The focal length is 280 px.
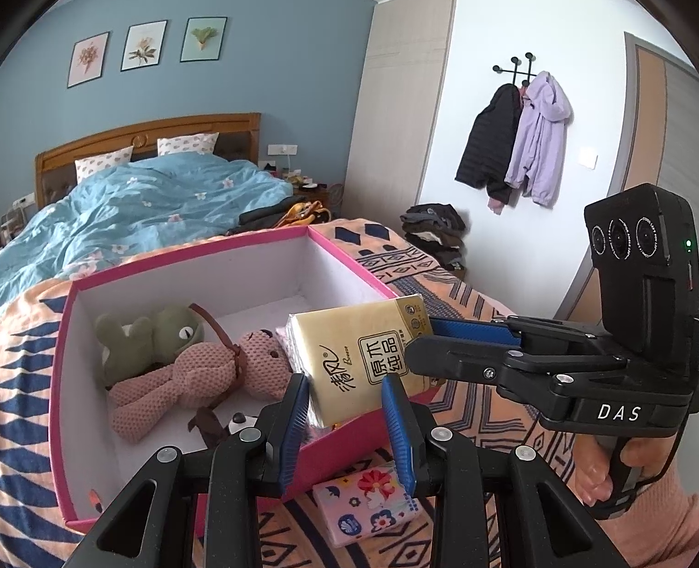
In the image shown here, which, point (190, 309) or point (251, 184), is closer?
point (190, 309)

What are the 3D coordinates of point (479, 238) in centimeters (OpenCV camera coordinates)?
(75.3, -27.6, 150.6)

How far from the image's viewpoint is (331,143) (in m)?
2.197

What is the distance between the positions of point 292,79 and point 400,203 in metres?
1.282

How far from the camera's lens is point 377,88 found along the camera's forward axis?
6.089ft

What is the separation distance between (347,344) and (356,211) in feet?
7.847

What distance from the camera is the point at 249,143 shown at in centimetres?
176.1

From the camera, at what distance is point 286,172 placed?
2.096 metres

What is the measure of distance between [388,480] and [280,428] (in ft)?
0.489

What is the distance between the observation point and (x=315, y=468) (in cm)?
14.9

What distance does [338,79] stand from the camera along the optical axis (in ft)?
6.178

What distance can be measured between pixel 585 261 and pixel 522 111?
0.800 m

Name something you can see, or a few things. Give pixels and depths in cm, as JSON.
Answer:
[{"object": "yellow tissue pack", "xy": [359, 353], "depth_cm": 12.3}]

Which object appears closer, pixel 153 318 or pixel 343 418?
pixel 343 418

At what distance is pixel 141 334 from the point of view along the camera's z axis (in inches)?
8.06

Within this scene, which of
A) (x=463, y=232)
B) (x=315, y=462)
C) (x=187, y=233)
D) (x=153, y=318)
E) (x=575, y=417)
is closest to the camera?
(x=575, y=417)

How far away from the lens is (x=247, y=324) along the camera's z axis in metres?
0.314

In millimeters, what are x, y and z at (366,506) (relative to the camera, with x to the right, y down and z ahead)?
(13, 156, 153)
